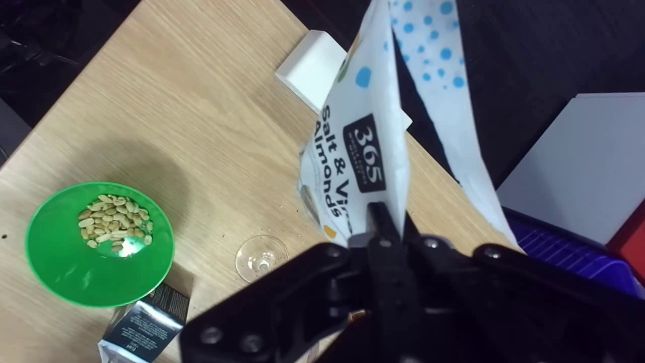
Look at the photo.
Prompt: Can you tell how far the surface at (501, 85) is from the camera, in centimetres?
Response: ~139.3 centimetres

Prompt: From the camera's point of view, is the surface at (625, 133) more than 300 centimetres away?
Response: nope

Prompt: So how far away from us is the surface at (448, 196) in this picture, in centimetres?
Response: ~61.0 centimetres

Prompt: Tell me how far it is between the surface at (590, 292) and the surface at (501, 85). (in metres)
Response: ~1.480 metres

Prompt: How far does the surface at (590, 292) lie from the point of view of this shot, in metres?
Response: ~0.100 metres

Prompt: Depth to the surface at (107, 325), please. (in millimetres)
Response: ~520 millimetres

